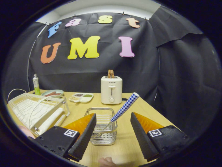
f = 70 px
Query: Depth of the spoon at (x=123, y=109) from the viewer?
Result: About 12.1 cm
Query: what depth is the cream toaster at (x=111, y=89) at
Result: About 40.6 cm
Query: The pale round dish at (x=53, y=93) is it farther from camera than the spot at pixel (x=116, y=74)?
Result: No
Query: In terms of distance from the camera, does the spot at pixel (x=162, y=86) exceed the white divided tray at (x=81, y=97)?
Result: Yes
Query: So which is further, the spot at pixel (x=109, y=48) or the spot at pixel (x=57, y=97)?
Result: The spot at pixel (x=109, y=48)
